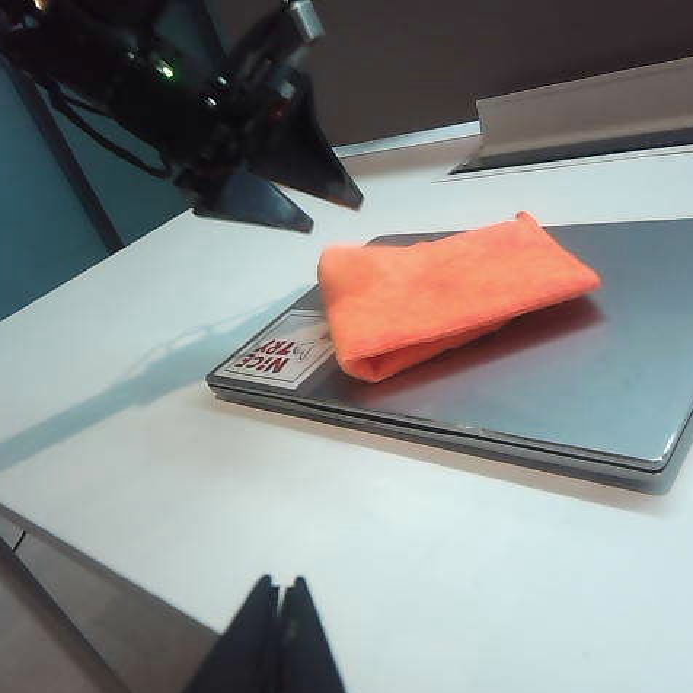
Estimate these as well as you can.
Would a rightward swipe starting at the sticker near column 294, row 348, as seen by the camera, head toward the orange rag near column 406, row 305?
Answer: yes
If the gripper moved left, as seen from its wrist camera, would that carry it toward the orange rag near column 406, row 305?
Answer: no
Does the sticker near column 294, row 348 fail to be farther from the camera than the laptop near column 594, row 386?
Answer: no
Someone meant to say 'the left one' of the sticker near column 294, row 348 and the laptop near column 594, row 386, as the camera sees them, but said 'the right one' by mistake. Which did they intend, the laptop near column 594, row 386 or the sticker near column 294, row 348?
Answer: the sticker
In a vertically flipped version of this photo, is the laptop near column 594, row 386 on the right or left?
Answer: right
